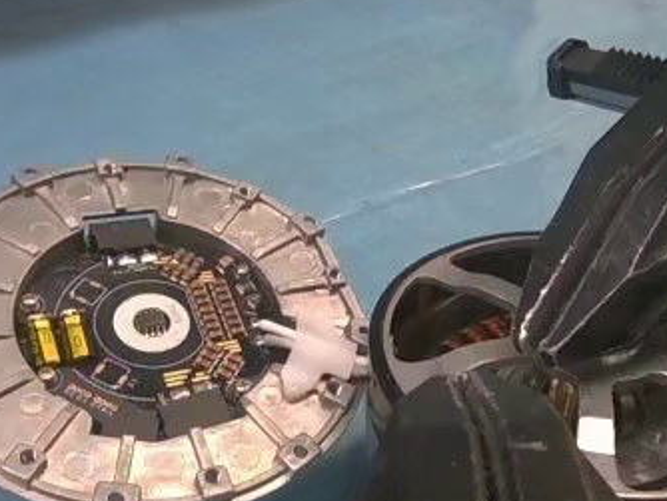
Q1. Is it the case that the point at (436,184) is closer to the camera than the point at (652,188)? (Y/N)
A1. N

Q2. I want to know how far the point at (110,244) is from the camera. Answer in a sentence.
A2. The point at (110,244) sits 0.182 meters from the camera.

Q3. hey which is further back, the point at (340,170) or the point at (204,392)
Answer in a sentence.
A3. From the camera's viewpoint, the farther of the point at (340,170) and the point at (204,392) is the point at (340,170).

